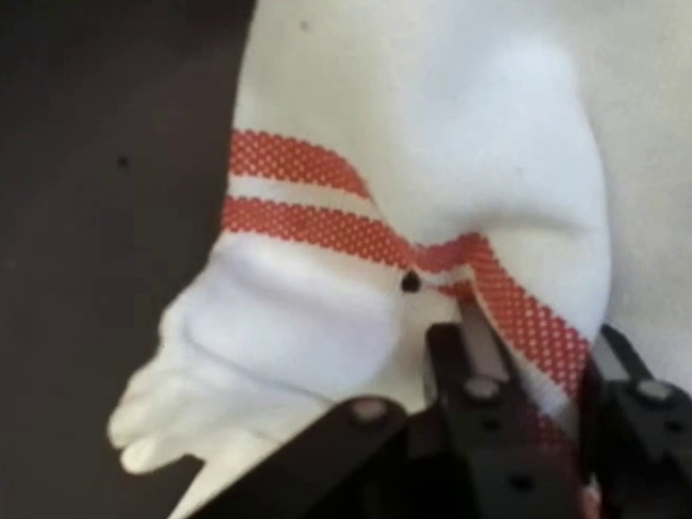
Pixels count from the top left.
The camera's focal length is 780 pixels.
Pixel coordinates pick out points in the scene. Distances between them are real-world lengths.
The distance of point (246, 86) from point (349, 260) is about 4.1 cm.
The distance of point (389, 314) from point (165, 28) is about 7.5 cm.
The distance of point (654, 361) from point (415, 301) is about 5.1 cm.
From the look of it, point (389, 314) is 16.4 cm from the camera.
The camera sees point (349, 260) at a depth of 16.4 cm.
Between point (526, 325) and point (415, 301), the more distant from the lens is point (415, 301).
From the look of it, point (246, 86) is 15.8 cm from the camera.
